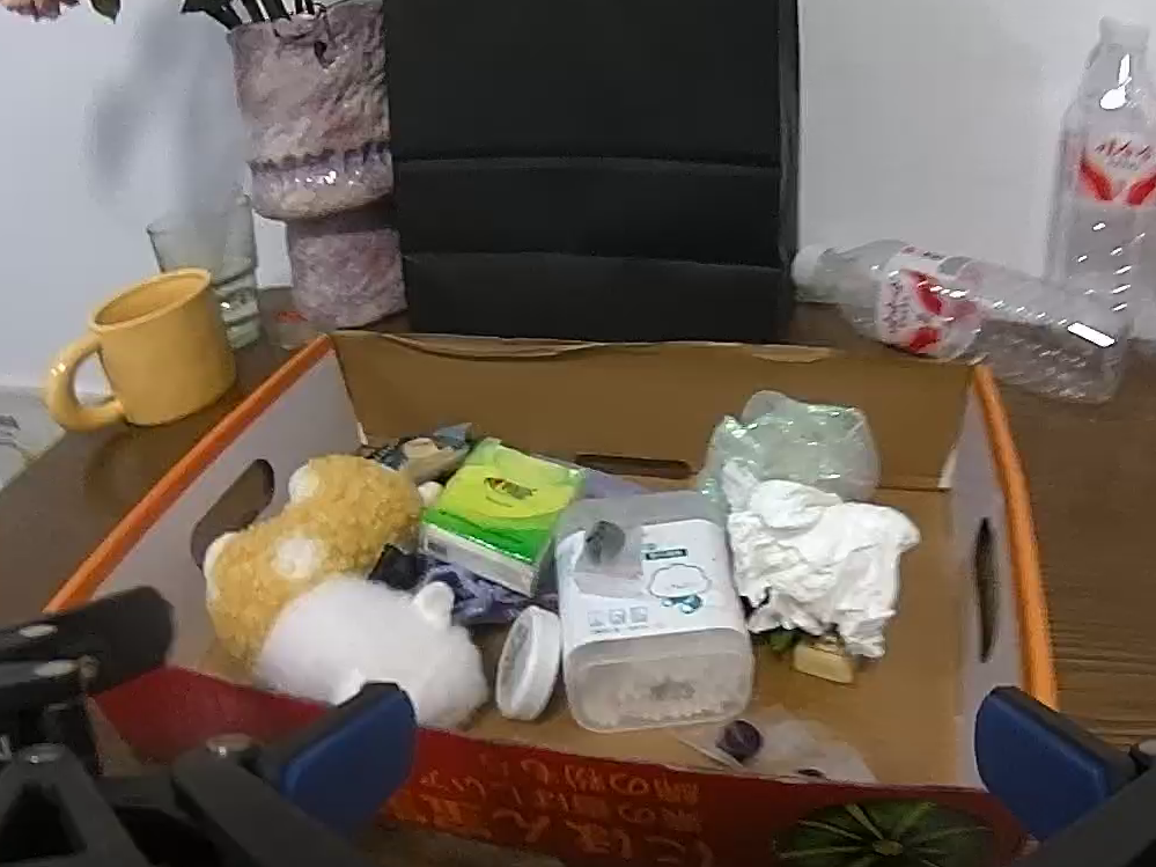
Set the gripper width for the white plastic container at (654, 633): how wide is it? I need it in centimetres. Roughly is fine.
About 6 centimetres.

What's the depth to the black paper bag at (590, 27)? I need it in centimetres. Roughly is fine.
Roughly 44 centimetres from the viewpoint.

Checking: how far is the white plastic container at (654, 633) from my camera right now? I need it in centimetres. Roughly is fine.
Approximately 28 centimetres.

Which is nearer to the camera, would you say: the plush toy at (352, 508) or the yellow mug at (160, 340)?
Looks like the plush toy.

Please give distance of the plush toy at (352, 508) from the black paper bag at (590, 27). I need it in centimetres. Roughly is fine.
They're about 31 centimetres apart.

